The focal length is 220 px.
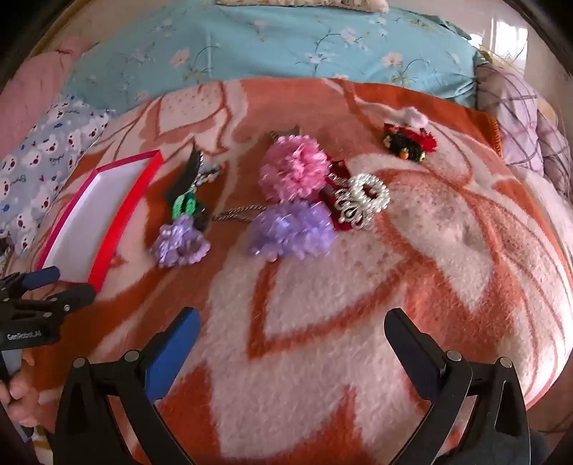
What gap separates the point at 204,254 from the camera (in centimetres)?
22.2

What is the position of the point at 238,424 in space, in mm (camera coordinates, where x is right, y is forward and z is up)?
(-37, 114, -128)

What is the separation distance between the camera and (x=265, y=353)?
15.0 centimetres

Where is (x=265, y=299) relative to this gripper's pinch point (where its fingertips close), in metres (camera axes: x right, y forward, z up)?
(-0.022, 0.050, -0.009)

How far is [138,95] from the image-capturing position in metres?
0.431

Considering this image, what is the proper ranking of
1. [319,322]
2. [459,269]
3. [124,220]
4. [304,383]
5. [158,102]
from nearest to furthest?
1. [304,383]
2. [319,322]
3. [459,269]
4. [124,220]
5. [158,102]

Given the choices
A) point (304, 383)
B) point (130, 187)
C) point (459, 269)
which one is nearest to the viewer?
point (304, 383)

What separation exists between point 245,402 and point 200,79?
683 mm

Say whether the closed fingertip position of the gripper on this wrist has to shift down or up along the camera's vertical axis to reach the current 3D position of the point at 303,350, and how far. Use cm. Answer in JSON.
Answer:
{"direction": "down", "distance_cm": 4.2}

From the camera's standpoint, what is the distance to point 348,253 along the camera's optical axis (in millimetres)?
211

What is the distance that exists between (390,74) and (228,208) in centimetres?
59.8

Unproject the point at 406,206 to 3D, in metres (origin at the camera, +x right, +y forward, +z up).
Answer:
(0.155, 0.264, 0.051)

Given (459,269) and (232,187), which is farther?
(232,187)

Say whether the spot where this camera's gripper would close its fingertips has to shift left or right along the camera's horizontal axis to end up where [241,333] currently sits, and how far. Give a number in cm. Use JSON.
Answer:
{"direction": "left", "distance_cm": 4.0}

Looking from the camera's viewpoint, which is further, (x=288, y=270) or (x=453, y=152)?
(x=453, y=152)

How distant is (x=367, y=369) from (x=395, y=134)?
15.23 inches

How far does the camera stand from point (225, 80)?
454 mm

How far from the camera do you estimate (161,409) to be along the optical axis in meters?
0.115

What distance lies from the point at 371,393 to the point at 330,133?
41.6 cm

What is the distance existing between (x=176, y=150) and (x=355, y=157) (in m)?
0.352

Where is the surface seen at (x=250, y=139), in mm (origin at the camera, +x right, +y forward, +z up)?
(-80, 402, 210)

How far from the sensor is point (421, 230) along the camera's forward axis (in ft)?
0.776

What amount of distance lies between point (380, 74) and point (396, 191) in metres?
0.459

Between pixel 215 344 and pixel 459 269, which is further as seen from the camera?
pixel 459 269

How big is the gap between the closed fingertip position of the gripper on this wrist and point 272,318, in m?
0.047

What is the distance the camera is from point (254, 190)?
11.86 inches

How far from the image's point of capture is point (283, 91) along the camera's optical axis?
458 millimetres
